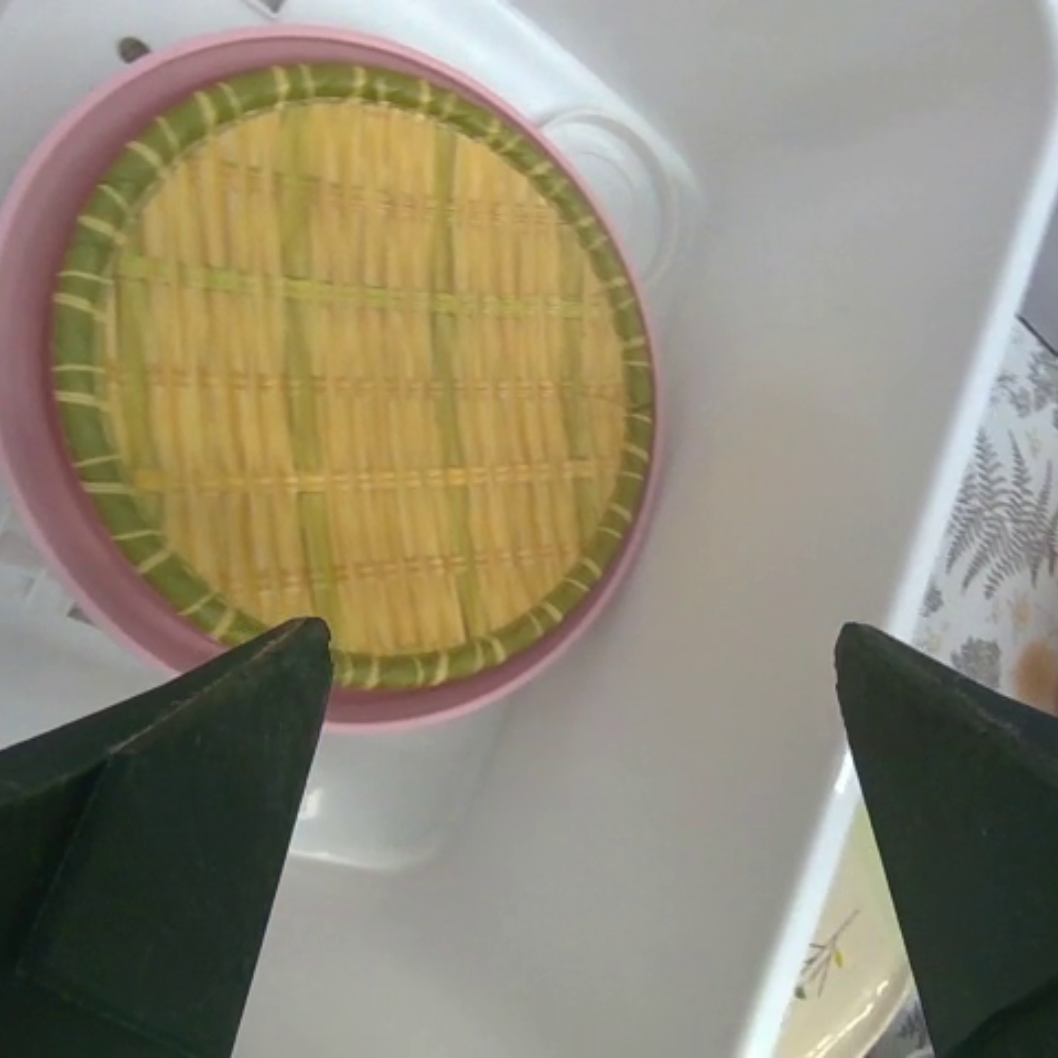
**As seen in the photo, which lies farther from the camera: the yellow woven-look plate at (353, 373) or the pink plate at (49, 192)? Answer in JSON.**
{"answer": "yellow woven-look plate"}

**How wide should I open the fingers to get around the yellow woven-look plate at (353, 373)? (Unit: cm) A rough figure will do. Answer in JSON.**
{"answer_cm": 18}

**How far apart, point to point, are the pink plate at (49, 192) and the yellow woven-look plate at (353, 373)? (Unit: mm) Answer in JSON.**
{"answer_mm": 83}

